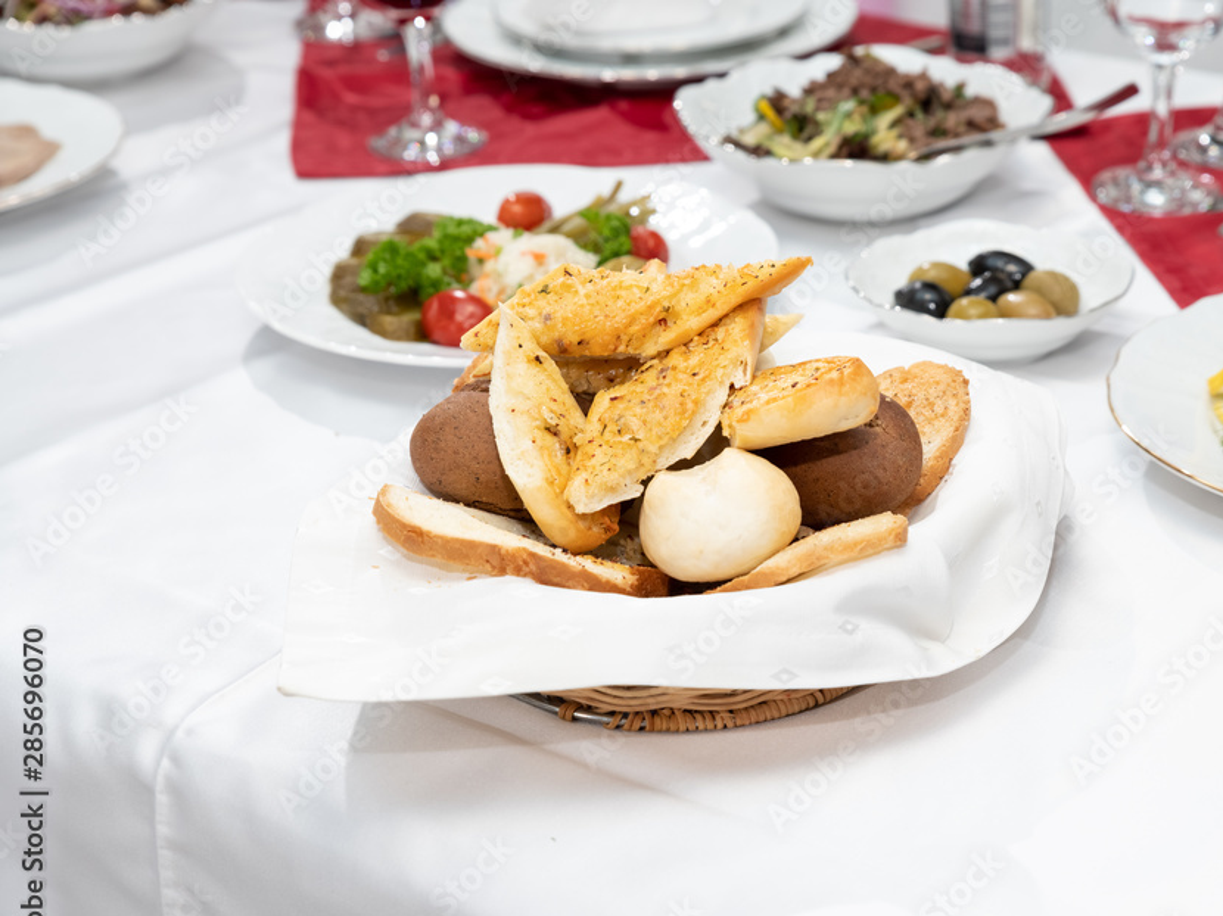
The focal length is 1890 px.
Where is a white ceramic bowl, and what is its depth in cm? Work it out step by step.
Pixel: (855, 177)
Endpoints: (681, 124), (1041, 118)
Size in the image = sqrt((1041 - 681)**2 + (124 - 118)**2) = 360 px
Real size ~ 19.3 cm
Distance = focal length * real size / size in the image = 1890 * 19.3 / 360 = 101.3 cm
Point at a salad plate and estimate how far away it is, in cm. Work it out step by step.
Pixel: (470, 195)
Endpoints: (236, 279), (744, 208)
Size in the image = sqrt((744 - 236)**2 + (279 - 208)**2) = 513 px
Real size ~ 26.1 cm
Distance = focal length * real size / size in the image = 1890 * 26.1 / 513 = 96.2 cm
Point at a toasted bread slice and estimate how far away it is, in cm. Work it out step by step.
Pixel: (632, 307)
Endpoints: (461, 339), (806, 268)
Size in the image = sqrt((806 - 461)**2 + (339 - 268)**2) = 352 px
Real size ~ 13.3 cm
Distance = focal length * real size / size in the image = 1890 * 13.3 / 352 = 71.4 cm
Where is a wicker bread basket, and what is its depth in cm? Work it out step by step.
Pixel: (680, 707)
Endpoints: (523, 701), (850, 687)
Size in the image = sqrt((850 - 523)**2 + (701 - 687)**2) = 327 px
Real size ~ 11.5 cm
Distance = focal length * real size / size in the image = 1890 * 11.5 / 327 = 66.5 cm
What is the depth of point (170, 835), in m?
0.697
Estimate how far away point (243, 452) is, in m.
0.854
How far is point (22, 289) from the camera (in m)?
1.002
